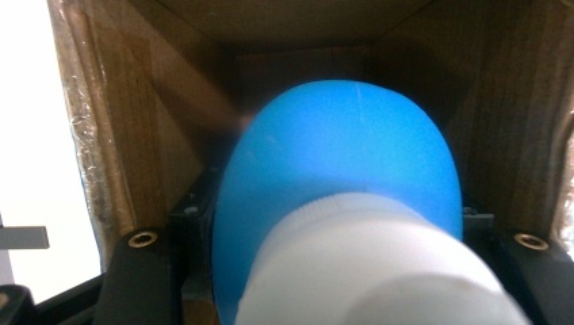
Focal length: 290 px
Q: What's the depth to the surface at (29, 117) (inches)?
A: 9.3 in
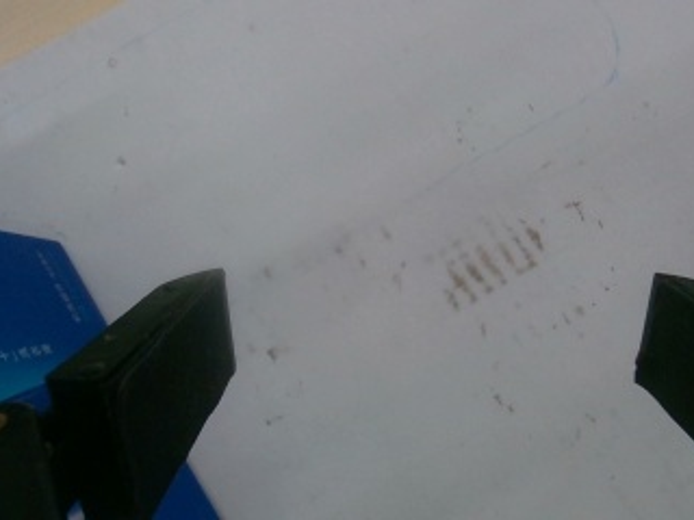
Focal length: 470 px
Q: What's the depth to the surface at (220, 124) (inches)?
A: 12.2 in
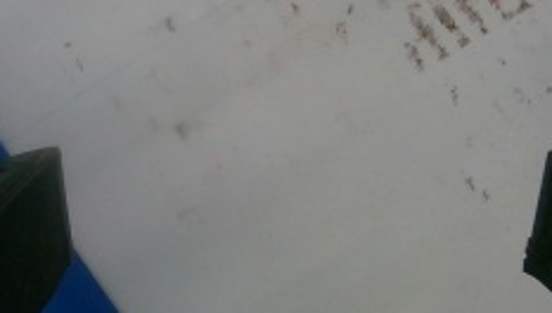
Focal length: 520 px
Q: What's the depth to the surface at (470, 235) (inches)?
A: 10.4 in
